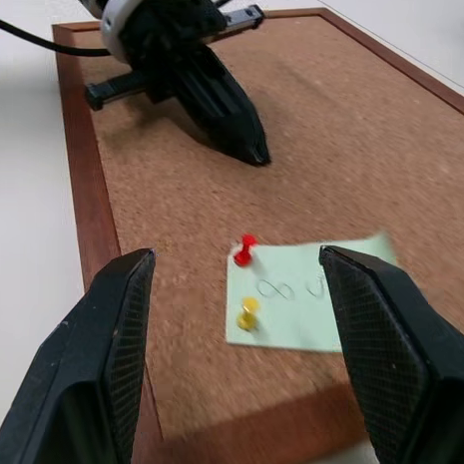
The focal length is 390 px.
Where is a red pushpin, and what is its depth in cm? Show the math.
Pixel: (242, 256)
Opposite edges: (239, 266), (252, 236)
Apparent span = √((252 − 239)² + (266 − 236)²) = 33 px
Physical span ≈ 1.5 cm
Depth = focal length × physical span ÷ apparent span = 390 × 1.5 ÷ 33 = 17.7 cm
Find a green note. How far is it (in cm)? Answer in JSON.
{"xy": [282, 276], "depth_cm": 17.0}
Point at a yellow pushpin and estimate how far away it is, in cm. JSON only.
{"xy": [247, 321], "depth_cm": 15.2}
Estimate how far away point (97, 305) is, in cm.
7.2
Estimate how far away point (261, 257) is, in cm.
17.7
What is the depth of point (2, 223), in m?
0.193
